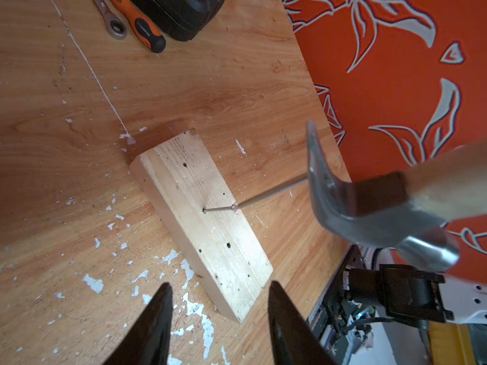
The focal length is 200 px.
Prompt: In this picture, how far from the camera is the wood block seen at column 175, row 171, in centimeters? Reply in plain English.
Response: From where the picture was taken, the wood block seen at column 175, row 171 is about 21.6 cm away.

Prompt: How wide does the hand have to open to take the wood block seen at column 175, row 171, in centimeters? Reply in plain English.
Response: In reality, the wood block seen at column 175, row 171 is 7.1 cm wide.

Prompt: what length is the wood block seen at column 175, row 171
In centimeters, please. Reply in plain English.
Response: Lengthwise, the wood block seen at column 175, row 171 comes in at around 19.7 cm.

